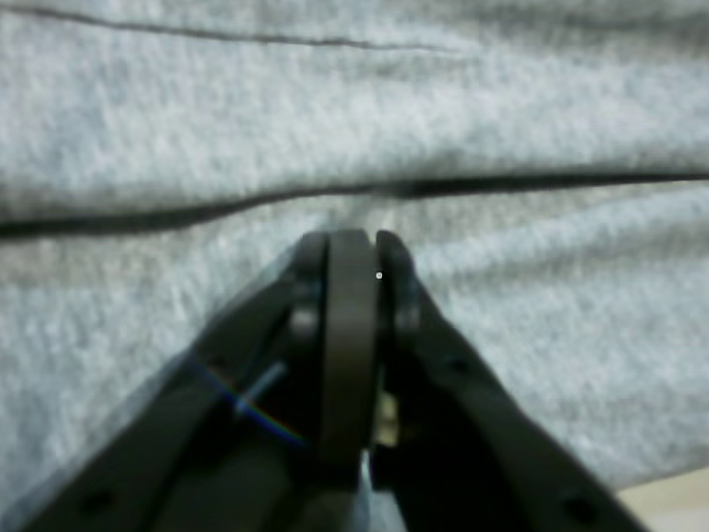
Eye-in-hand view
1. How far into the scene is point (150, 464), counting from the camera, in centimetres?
Close to 6.7 centimetres.
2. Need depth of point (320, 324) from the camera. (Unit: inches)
Maybe 3.8 inches.
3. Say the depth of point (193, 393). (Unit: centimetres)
Point (193, 393) sits about 8.0 centimetres away.
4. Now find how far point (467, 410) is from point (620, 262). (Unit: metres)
Somewhere around 0.085 metres.
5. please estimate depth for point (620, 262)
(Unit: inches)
Looks like 5.7 inches.
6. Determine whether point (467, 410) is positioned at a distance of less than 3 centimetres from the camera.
nope
